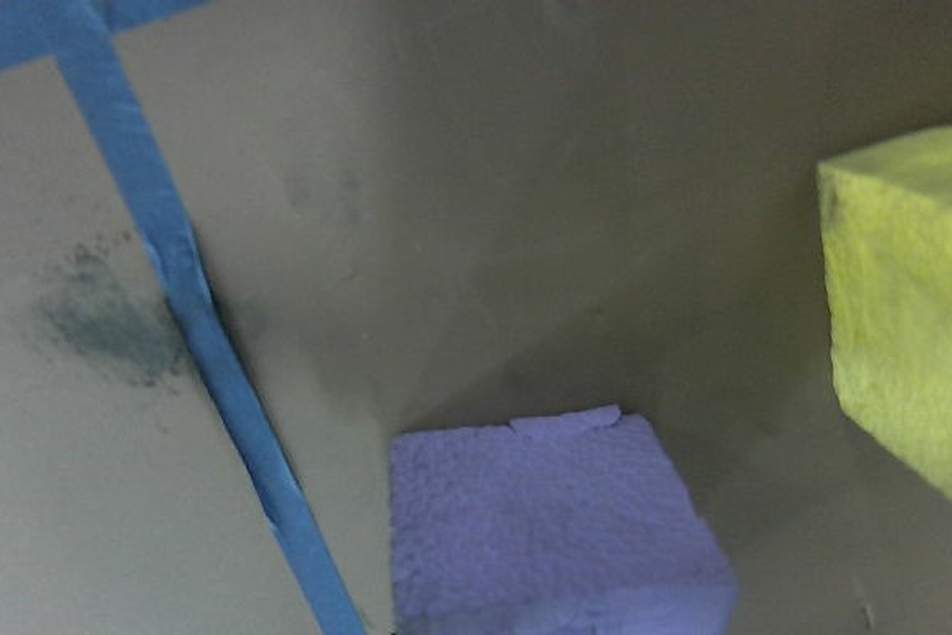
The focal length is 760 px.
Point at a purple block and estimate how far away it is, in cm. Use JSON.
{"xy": [554, 579], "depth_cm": 12.5}
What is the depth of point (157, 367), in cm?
15.8
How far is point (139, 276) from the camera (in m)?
0.149
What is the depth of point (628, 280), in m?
0.161
